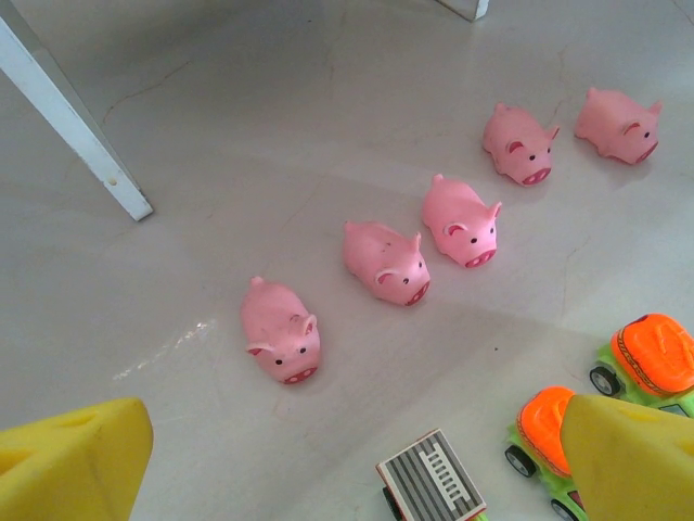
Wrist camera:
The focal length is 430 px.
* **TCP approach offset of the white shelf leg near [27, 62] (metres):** 0.112
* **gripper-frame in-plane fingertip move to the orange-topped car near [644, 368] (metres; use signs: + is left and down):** [-0.114, +0.037]
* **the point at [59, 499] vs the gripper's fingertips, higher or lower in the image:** lower
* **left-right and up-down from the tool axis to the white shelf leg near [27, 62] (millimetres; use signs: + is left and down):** [+127, -70]
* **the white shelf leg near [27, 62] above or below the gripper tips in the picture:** above
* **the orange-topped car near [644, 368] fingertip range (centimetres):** 13.4
